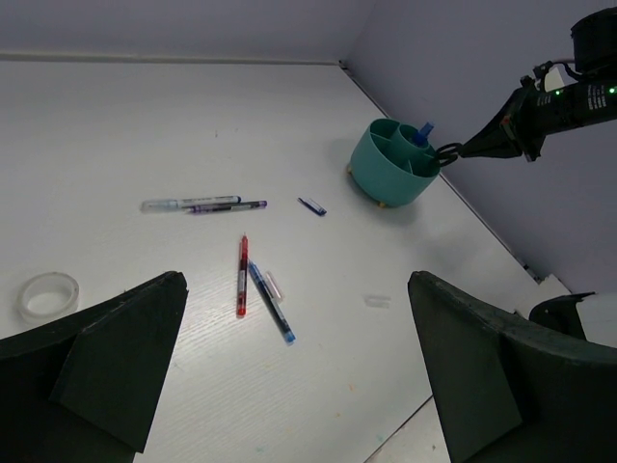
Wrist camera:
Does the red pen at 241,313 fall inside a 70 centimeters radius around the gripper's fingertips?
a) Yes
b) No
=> a)
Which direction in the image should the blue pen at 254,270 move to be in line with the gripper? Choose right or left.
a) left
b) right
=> b)
